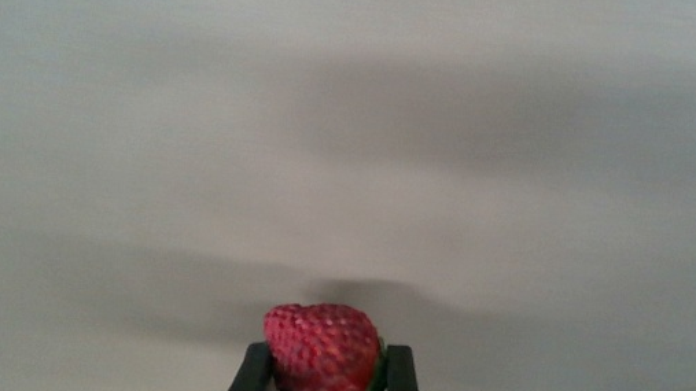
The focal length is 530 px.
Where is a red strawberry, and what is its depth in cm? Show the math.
Pixel: (323, 362)
Edge pixels: (273, 366), (383, 366)
Apparent span = 383 - 273 = 110 px
Real span ~ 3.0 cm
Distance from the camera = focal length * real span / apparent span = 530 * 3.0 / 110 = 14.5 cm
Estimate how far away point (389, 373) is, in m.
0.141
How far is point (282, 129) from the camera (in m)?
0.160
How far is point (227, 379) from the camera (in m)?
0.189
